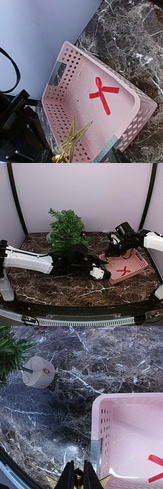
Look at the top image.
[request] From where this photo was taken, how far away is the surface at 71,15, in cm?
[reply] 51.3 cm or so.
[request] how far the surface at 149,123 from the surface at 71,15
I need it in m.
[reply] That's roughly 0.457 m.
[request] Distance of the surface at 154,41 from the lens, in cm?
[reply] 25.1 cm from the camera.
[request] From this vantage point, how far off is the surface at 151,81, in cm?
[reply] About 24.6 cm.
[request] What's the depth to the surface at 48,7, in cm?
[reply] Depth: 46.5 cm.
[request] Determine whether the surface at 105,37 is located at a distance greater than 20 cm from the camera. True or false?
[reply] True
